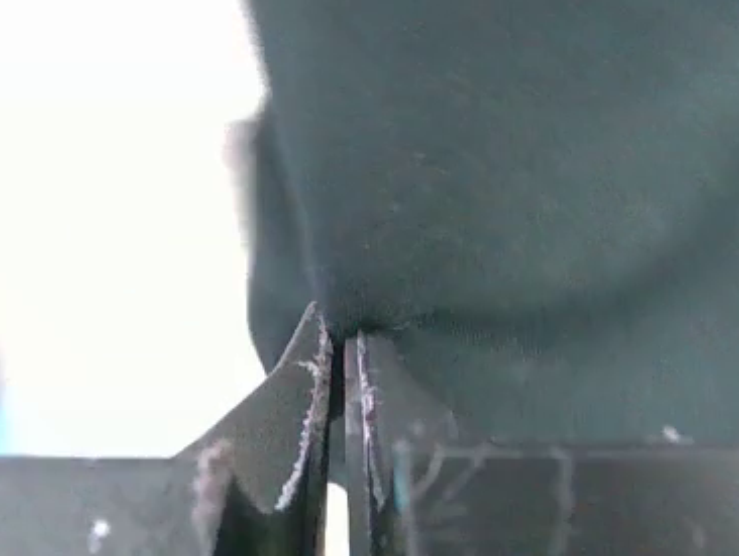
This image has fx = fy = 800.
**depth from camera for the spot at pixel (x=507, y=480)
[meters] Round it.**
roughly 0.03 m

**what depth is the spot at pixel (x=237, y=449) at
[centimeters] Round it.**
roughly 8 cm

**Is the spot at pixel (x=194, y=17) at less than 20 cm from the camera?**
no

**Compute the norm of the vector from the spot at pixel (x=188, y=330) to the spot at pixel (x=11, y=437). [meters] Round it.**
roughly 0.13 m

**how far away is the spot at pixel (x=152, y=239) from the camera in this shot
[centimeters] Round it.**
roughly 37 cm

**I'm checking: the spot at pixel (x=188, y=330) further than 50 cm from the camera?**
no

